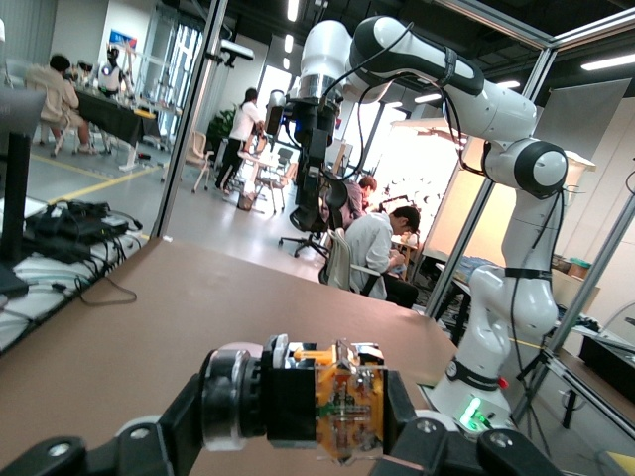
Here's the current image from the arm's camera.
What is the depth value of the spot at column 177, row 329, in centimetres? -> 95.3
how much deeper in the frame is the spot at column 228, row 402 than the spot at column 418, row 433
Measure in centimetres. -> 3.1
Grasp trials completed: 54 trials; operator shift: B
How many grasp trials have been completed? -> 54 trials
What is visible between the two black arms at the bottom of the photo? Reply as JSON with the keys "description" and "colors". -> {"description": "a mechanical part with a see-through section and a round end", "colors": ["orange", "black", "silver"]}
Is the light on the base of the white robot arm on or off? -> On, glowing green
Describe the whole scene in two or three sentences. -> A large white robot arm with black joints stands beside a brown tabletop inside a metal frame. Behind it is a bright, open workspace where several people sit or stand at tables. Black cables and equipment lie on a white surface at the left.
